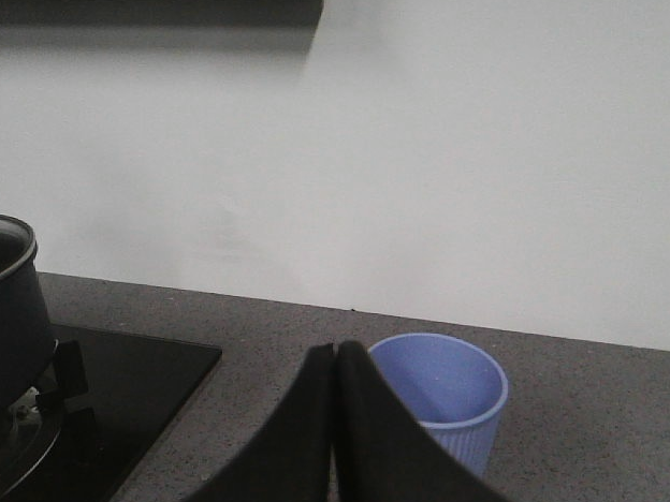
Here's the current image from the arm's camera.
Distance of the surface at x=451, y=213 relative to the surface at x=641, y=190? 15cm
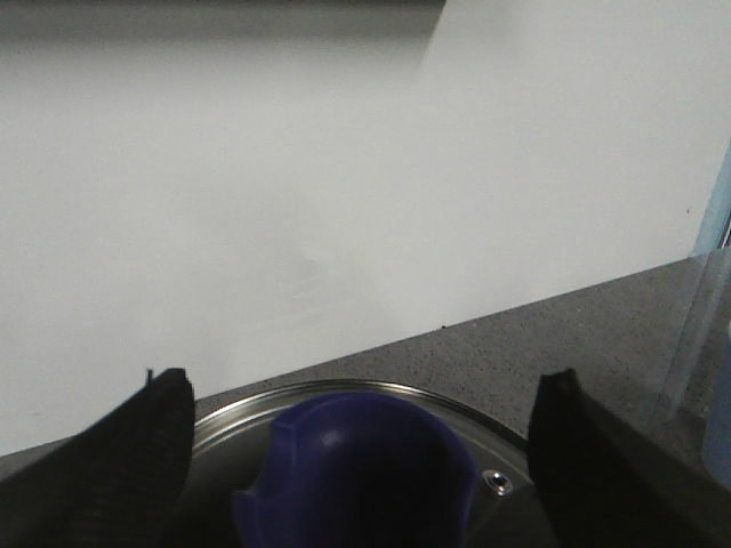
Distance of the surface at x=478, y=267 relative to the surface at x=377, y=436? 36cm
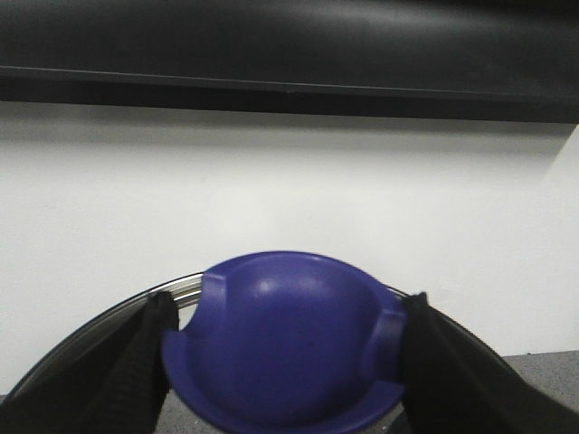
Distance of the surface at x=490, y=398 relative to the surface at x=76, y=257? 40cm
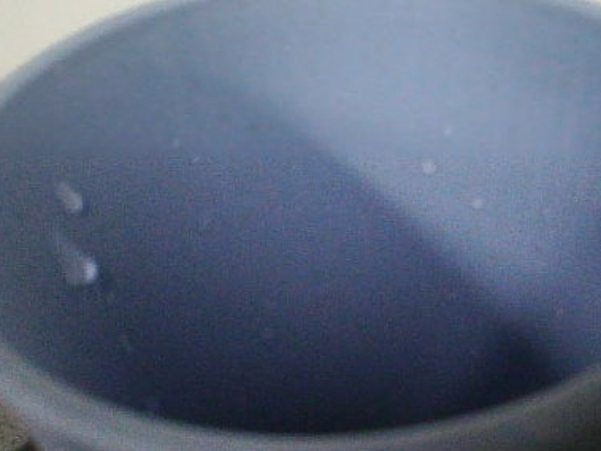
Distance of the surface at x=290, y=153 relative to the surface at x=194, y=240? 2cm
